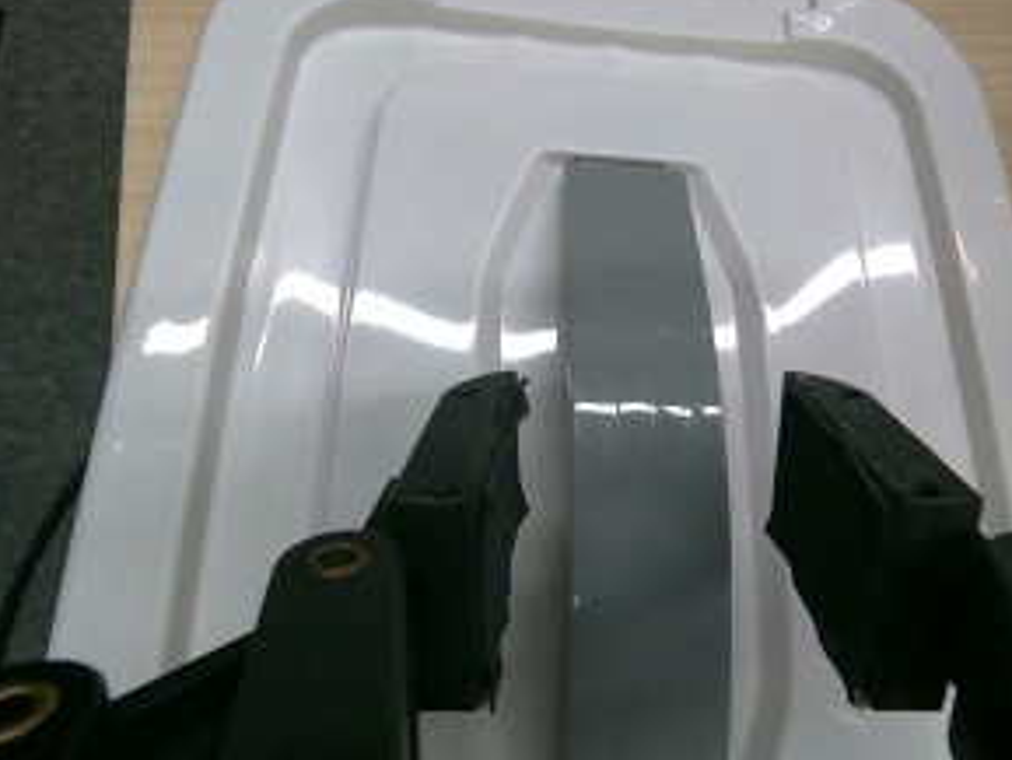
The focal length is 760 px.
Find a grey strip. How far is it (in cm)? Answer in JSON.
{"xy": [653, 565], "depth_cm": 11.5}
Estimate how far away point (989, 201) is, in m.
0.17
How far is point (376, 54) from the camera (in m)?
0.16
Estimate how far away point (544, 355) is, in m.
0.15
